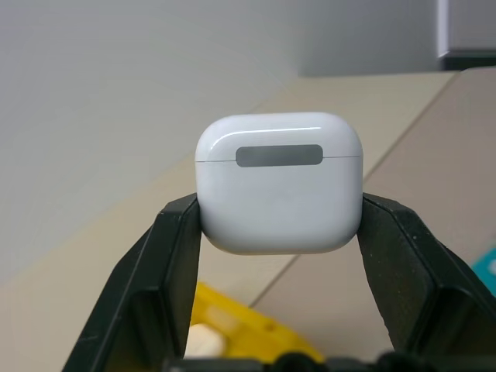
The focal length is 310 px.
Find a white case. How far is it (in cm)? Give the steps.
Pixel: (280, 174)
Endpoints: (196, 185), (361, 181)
Apparent span = sqrt((361 - 196)^2 + (185 - 181)^2) = 165 px
True span ≈ 4.8 cm
Distance = focal length * true span / apparent span = 310 * 4.8 / 165 = 9.0 cm
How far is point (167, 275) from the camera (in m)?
0.062
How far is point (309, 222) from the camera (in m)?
0.088
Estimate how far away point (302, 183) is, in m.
0.087
